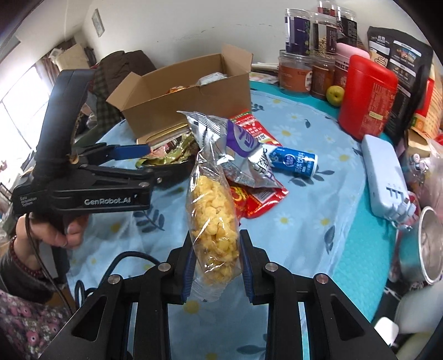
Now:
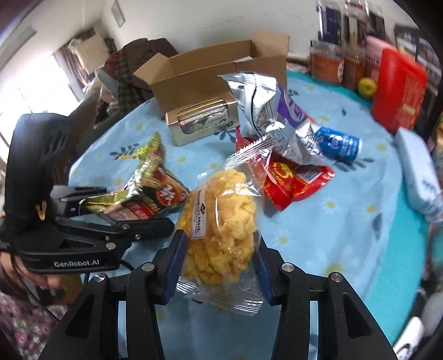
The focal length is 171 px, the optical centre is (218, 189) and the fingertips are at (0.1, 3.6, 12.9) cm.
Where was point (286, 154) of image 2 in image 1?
[239, 180]
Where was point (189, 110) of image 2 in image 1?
[157, 136]
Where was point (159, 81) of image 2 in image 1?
[129, 108]
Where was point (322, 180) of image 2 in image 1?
[275, 198]
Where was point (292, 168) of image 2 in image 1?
[246, 190]
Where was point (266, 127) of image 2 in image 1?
[216, 161]
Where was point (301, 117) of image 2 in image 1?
[253, 145]
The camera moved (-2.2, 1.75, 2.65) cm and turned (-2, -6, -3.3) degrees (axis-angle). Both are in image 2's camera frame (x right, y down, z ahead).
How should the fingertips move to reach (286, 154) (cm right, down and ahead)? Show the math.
In image 1: (239, 180)
Lens distortion: too large to triangulate
Depth ≈ 14.1 cm
Right of the camera ≈ 6.0 cm
Down from the camera ≈ -3.1 cm
From the fingertips = (right, down, depth) - fingertips = (6.0, -3.1, 14.1) - (0.1, 3.6, 12.9) = (5.9, -6.7, 1.2) cm
Would closing now pinch that exact spot? no
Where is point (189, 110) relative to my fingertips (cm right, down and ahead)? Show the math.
In image 1: (157, 136)
Lens distortion: too large to triangulate
Depth ≈ 22.0 cm
Right of the camera ≈ -4.0 cm
Down from the camera ≈ -11.1 cm
From the fingertips = (right, down, depth) - fingertips = (-4.0, -11.1, 22.0) - (0.1, 3.6, 12.9) = (-4.1, -14.7, 9.1) cm
Would closing now pinch that exact spot? no
